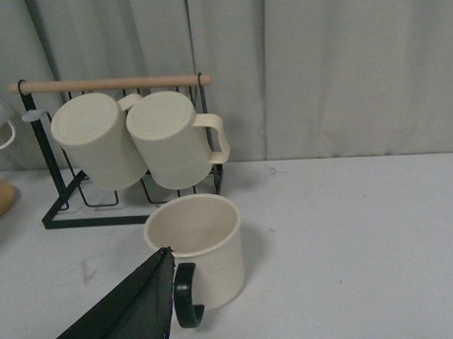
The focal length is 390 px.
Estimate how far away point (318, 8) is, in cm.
49.9
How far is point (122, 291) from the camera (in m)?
0.081
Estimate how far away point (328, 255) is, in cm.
46.3
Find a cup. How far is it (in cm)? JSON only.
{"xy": [201, 240], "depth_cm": 45.0}
